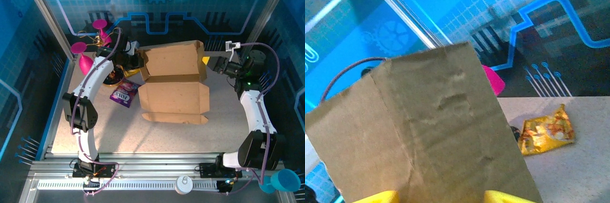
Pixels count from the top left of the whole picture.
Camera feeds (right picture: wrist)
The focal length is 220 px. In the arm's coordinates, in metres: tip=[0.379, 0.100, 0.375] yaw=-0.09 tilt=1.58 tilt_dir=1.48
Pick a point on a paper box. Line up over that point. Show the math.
Paper box: pixel (437, 141)
Where the gripper would land: (441, 201)
Error right in the image ~ 0.015 m
Error up in the image ~ 0.009 m
Image right, in the arm's axes = (cos(yaw), sin(yaw)) = (cos(-0.09), sin(-0.09)) = (0.996, -0.090)
Image up, in the arm's axes = (-sin(yaw), cos(yaw)) = (0.090, 0.996)
Move = error right * image right + error up * image up = 0.015 * (0.996, -0.090) + 0.009 * (0.090, 0.996) = (0.016, 0.008) m
Target = tip + move = (0.379, 0.100) + (0.016, 0.008) = (0.395, 0.108) m
Distance to move = sqrt(0.016**2 + 0.008**2) = 0.018 m
Lined up to begin with (within 0.02 m)? 0.018 < 0.02, so yes
